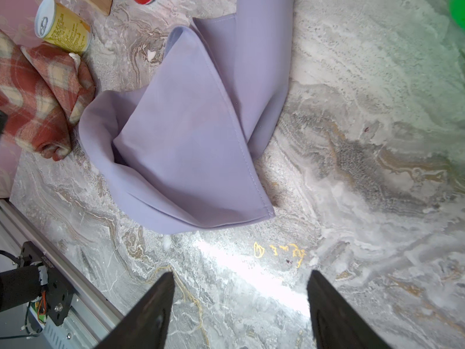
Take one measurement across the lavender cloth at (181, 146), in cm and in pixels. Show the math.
True size: about 25.3 cm
Edge pixels: (178, 232), (187, 27)
Size in the image = sqrt((187 - 178)^2 + (232 - 27)^2) = 205 px
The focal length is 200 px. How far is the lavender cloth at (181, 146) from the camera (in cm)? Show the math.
Depth = focal length * true size / size in the image = 200 * 25.3 / 205 = 24.7 cm
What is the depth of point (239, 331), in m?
0.233
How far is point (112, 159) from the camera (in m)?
0.216
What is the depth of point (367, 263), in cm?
18.9
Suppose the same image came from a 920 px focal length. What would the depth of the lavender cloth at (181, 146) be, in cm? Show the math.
Depth = focal length * true size / size in the image = 920 * 25.3 / 205 = 113.5 cm
